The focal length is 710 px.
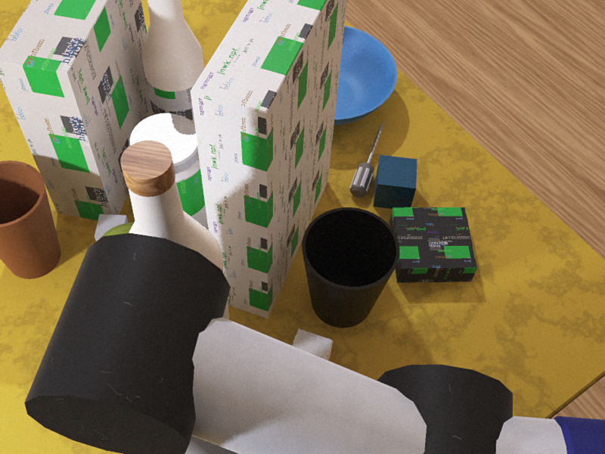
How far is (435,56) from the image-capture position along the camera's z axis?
1.966 metres

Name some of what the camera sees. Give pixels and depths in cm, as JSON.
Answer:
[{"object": "box", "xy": [268, 138], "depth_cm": 47.9}, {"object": "cup", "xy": [348, 262], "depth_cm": 70.6}, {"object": "screwdriver", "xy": [364, 172], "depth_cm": 77.9}]

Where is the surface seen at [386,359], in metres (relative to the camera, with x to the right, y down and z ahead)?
(0.080, 0.126, 0.675)

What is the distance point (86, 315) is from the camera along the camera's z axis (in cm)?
37.4

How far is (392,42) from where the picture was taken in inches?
78.40

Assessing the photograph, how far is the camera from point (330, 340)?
2.124 ft

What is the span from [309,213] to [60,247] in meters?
0.259

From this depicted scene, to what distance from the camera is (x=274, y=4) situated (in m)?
0.515

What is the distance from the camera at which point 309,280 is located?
2.102ft

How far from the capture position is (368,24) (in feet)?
6.664

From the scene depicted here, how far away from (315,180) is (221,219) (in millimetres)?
164

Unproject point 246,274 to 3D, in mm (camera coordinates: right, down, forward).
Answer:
(-51, 42, 637)

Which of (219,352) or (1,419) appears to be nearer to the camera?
(219,352)

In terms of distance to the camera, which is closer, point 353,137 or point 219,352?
point 219,352

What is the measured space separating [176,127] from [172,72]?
2.51 inches

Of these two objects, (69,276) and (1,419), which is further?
(69,276)

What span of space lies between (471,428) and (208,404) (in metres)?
0.153

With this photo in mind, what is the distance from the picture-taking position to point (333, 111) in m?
0.689
